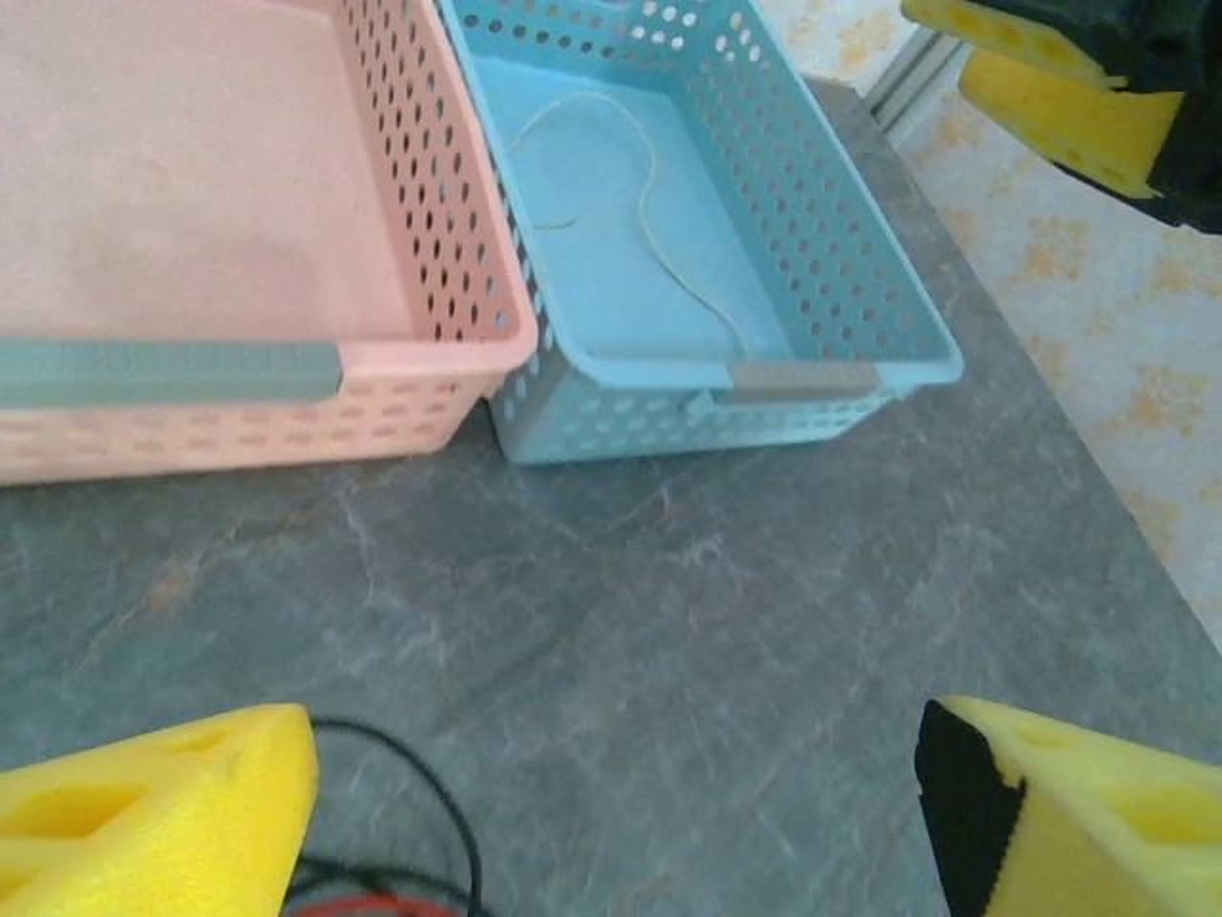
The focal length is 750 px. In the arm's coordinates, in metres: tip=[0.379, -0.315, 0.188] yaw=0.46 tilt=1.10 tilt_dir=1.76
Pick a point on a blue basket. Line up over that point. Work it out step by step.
Blue basket: at (760, 214)
Spot straight below the gripper: (356, 857)
Gap right in the picture ≈ 0.167 m
Gap up in the picture ≈ 0.339 m
Picture right, in the arm's axes = (cos(yaw), sin(yaw)) = (cos(0.46), sin(0.46)) = (0.896, 0.444)
Picture up, in the arm's axes = (-sin(yaw), cos(yaw)) = (-0.444, 0.896)
Move = gap right · picture right + gap up · picture up = 0.167 · (0.896, 0.444) + 0.339 · (-0.444, 0.896) = (-0.001, 0.378) m
Target = tip + move = (0.379, -0.315) + (-0.001, 0.378) = (0.378, 0.063) m
Distance to move = √((-0.001)² + 0.378²) = 0.378 m
Lined up already (within 0.02 m)? 0.378 ≥ 0.02, so no
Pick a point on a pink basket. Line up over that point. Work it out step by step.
Pink basket: at (231, 170)
Spot straight below the gripper: (356, 857)
Gap right in the picture ≈ -0.099 m
Gap up in the picture ≈ 0.257 m
Picture right, in the arm's axes = (cos(yaw), sin(yaw)) = (cos(0.46), sin(0.46)) = (0.896, 0.444)
Picture up, in the arm's axes = (-sin(yaw), cos(yaw)) = (-0.444, 0.896)
Move = gap right · picture right + gap up · picture up = -0.099 · (0.896, 0.444) + 0.257 · (-0.444, 0.896) = (-0.203, 0.186) m
Target = tip + move = (0.379, -0.315) + (-0.203, 0.186) = (0.176, -0.129) m
Distance to move = √((-0.203)² + 0.186²) = 0.275 m
Lined up already (within 0.02 m)? 0.275 ≥ 0.02, so no
